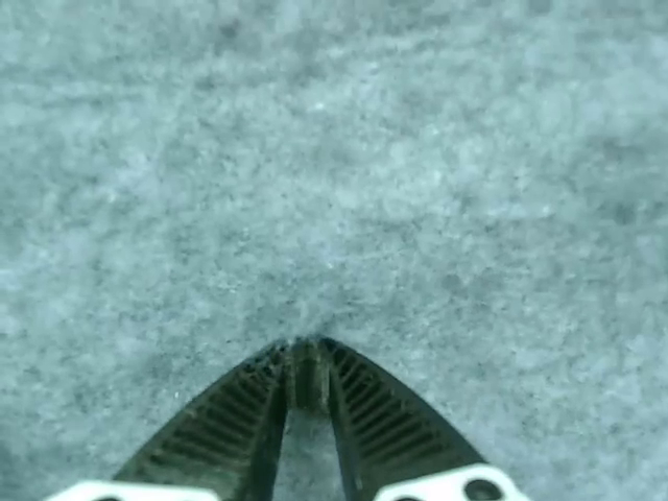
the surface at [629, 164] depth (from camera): 4.3 in
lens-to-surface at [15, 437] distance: 4.8 in
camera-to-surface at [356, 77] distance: 4.4 in
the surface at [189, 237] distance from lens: 4.4 in
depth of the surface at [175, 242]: 4.4 in
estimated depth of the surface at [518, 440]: 4.6 in
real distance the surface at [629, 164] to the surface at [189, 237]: 4.1 in
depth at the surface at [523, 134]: 4.4 in
